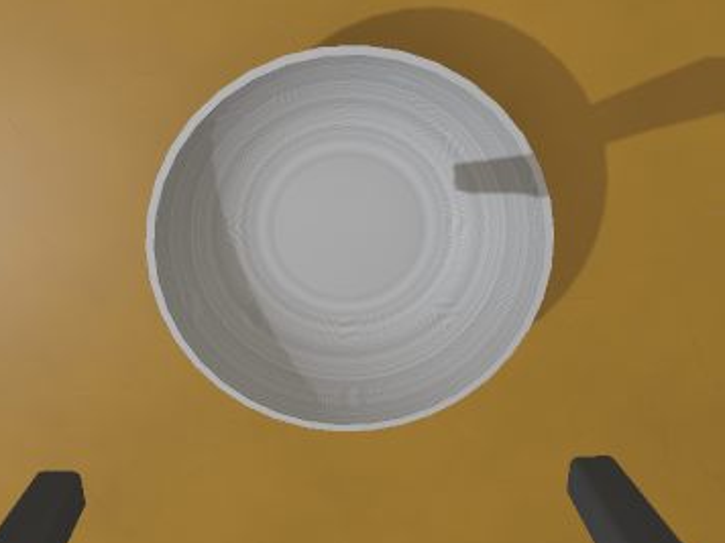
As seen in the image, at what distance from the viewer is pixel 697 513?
13.27 inches

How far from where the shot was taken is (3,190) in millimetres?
263

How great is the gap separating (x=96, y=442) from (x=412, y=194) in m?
0.19

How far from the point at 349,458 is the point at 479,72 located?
187 millimetres

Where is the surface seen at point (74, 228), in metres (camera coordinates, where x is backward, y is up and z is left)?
(-0.270, 0.018, 0.124)

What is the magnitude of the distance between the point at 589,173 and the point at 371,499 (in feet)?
0.61

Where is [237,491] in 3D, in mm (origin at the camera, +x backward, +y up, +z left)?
(-322, -109, 62)

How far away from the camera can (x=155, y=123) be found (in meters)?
0.26

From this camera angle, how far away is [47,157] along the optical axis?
25.9cm

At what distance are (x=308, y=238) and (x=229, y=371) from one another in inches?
2.50

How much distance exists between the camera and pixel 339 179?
0.27 metres

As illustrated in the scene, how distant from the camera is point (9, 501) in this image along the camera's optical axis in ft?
1.04

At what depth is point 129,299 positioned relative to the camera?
0.28m

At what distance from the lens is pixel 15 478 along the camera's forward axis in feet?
1.03
